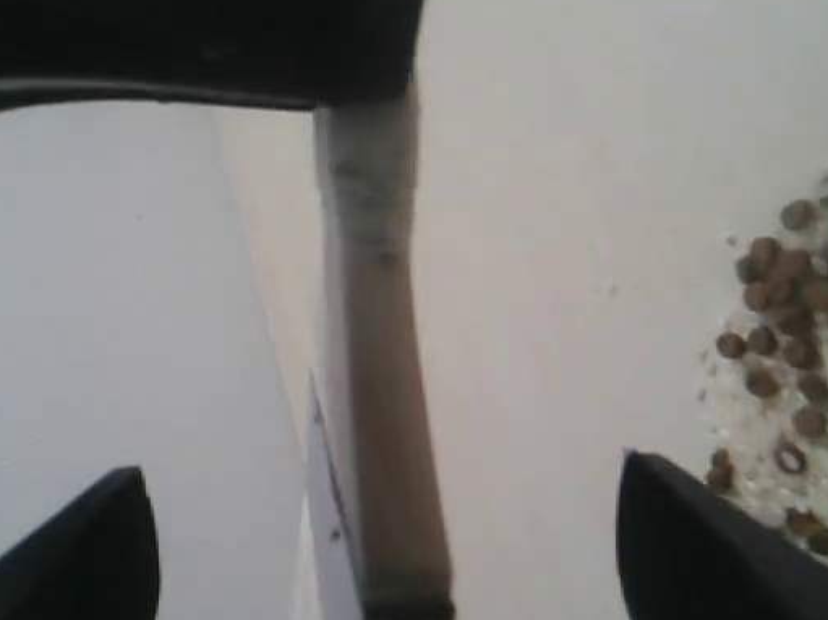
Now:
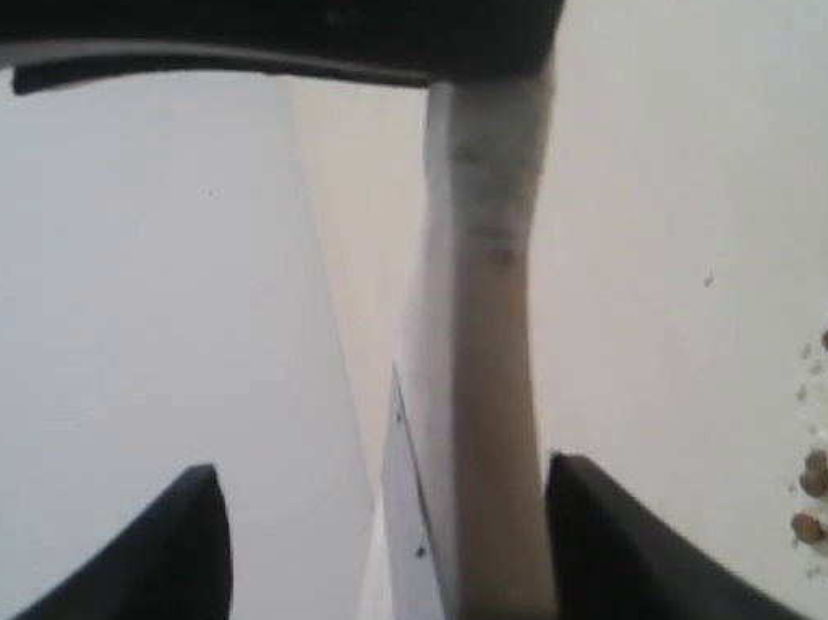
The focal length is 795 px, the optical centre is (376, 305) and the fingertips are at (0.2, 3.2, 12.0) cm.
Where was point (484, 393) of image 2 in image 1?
[376, 379]
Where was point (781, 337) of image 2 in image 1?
[679, 341]
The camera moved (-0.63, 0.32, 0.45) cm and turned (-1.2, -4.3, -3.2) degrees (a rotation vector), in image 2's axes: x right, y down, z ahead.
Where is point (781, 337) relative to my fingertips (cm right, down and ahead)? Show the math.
Match in image 1: (679, 341)
Lens distortion: small, but the parallax is too slight for a reliable depth
Depth by eye ≈ 22.3 cm
Right of the camera ≈ 11.2 cm
Down from the camera ≈ 0.9 cm
Offset = (right, down, depth) - fingertips = (11.2, 0.9, 22.3) - (0.2, 3.2, 12.0) = (11.0, -2.3, 10.3) cm
Is that point where the fingertips would close? no
